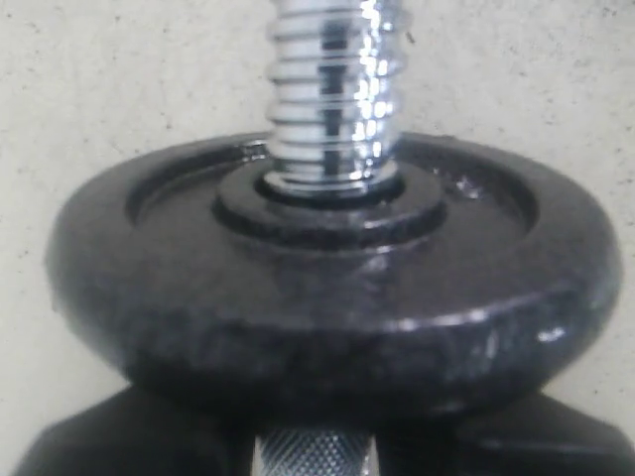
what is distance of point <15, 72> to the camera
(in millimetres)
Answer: 142
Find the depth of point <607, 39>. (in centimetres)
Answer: 12.4
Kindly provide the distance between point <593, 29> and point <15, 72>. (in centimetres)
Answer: 15.7
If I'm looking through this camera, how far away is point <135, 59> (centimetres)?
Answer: 13.8
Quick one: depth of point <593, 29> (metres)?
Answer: 0.124
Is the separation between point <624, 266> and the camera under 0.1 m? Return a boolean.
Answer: false
